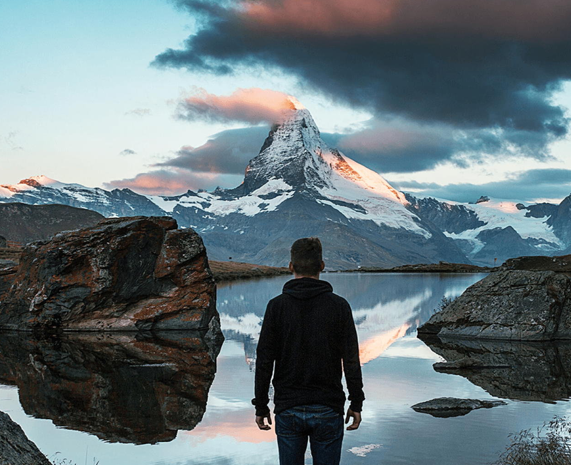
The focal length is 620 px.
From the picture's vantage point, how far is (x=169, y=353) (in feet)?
70.2

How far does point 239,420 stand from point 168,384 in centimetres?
367

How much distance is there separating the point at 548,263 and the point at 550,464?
74272mm

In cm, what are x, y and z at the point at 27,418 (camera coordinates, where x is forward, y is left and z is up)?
(1264, 523, -377)

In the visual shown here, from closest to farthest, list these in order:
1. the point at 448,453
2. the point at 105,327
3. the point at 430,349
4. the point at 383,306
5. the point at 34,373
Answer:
1. the point at 448,453
2. the point at 34,373
3. the point at 430,349
4. the point at 105,327
5. the point at 383,306

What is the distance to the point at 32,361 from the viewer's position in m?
20.3

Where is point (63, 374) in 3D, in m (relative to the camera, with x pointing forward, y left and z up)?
(17.44, 6.20, -3.98)

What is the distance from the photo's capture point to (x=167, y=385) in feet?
51.1

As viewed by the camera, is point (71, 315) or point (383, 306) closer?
point (71, 315)

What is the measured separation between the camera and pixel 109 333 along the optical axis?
28.1m

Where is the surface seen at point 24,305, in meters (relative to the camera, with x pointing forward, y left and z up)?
(29.92, 12.54, -3.52)

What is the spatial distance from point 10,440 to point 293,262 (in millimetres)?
4027

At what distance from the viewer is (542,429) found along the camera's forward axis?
11.4 m

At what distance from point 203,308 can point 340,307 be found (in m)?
23.1

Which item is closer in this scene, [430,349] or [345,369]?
[345,369]

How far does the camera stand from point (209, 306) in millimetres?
29537

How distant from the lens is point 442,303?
42871 millimetres

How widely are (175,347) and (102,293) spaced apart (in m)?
7.73

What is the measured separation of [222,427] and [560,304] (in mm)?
18099

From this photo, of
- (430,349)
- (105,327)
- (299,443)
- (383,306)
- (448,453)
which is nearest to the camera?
(299,443)

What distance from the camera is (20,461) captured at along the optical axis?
715 cm

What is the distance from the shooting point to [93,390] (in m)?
15.1

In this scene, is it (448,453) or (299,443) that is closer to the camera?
(299,443)
